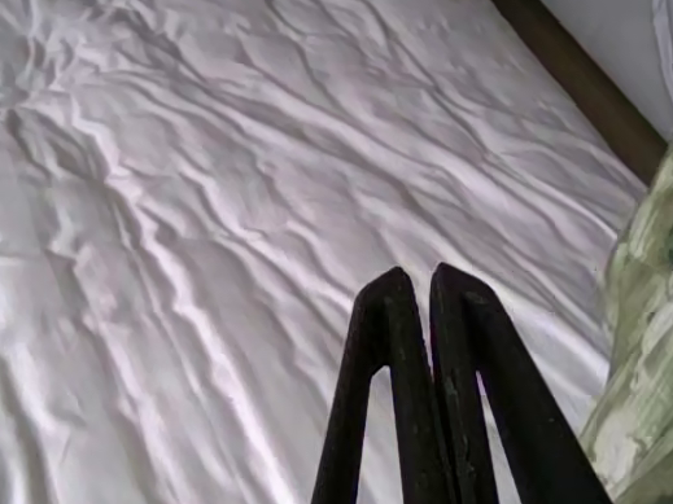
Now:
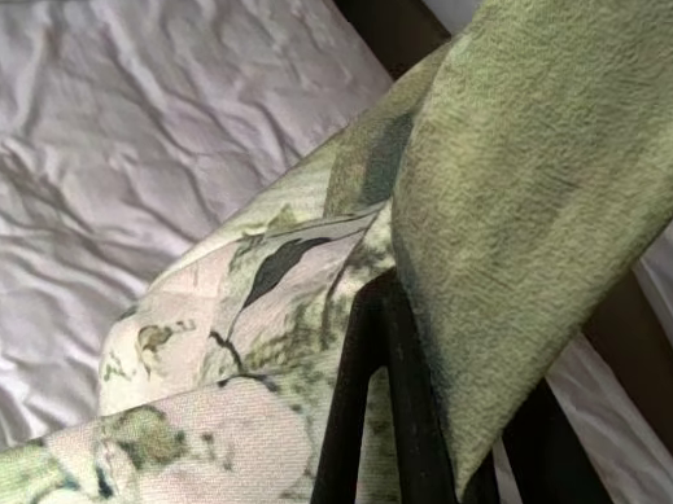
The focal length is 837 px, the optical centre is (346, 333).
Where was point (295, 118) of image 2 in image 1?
[398, 15]
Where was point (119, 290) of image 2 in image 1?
[230, 125]
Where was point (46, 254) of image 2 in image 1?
[164, 87]
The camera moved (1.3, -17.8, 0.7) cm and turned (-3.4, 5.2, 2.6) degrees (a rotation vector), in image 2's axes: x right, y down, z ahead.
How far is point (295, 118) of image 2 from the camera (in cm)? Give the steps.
In image 1: (398, 15)
Lens distortion: small
Corrected for the turn = (398, 15) rotated by (3.4, -5.2, -2.6) degrees = (306, -43)
Disparity in y = -43 − 118 = -161 px
Pixels from centre = -43 − 333 = -376 px
Depth = (focal length × move down − pixels from centre × move ahead) ÷ disparity = (837 × (-17.8) − (-376) × 0.7) ÷ (-161) = (-14898.6 − (-263.2)) ÷ (-161) = -14635.4 ÷ (-161) = 90.9 cm
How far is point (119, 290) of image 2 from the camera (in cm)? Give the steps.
In image 1: (230, 125)
Lens distortion: small
Corrected for the turn = (230, 125) rotated by (3.4, -5.2, -2.6) degrees = (138, 75)
Disparity in y = 75 − 290 = -215 px
Pixels from centre = 75 − 333 = -258 px
Depth = (focal length × move down − pixels from centre × move ahead) ÷ disparity = (837 × (-17.8) − (-258) × 0.7) ÷ (-215) = (-14898.6 − (-180.6)) ÷ (-215) = -14718 ÷ (-215) = 68.5 cm
